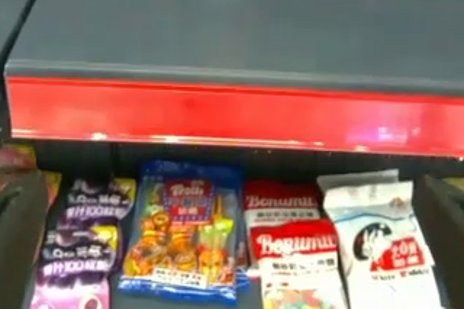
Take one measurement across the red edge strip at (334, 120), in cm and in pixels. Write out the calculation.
Physical span ~ 3.9 cm
Edge pixels: (333, 149), (336, 91)
Span in pixels = sqrt((336 - 333)**2 + (149 - 91)**2) = 58 px
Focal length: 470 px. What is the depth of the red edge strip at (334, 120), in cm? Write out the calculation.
Distance from the camera = focal length * physical span / span in pixels = 470 * 3.9 / 58 = 31.6 cm
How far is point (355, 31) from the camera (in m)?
0.35
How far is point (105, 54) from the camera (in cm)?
32.0
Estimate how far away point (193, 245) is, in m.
0.67
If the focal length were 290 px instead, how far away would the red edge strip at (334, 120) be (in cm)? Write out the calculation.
Distance from the camera = focal length * physical span / span in pixels = 290 * 3.9 / 58 = 19.5 cm
